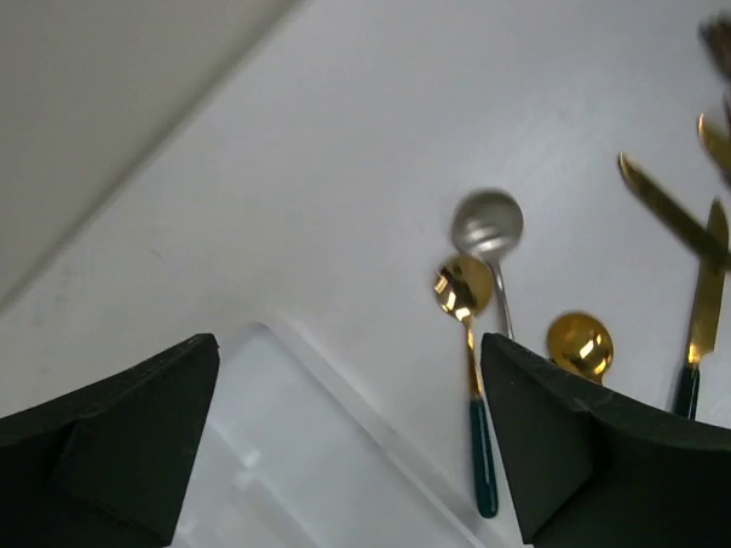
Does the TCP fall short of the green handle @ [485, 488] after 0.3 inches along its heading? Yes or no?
Yes
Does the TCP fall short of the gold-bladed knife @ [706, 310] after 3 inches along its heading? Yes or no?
Yes
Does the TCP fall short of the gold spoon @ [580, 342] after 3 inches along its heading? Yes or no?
Yes
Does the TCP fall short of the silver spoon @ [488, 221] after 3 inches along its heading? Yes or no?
Yes
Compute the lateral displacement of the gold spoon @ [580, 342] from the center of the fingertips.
6.1 inches right
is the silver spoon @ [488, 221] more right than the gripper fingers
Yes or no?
Yes
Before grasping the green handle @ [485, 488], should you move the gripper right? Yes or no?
Yes
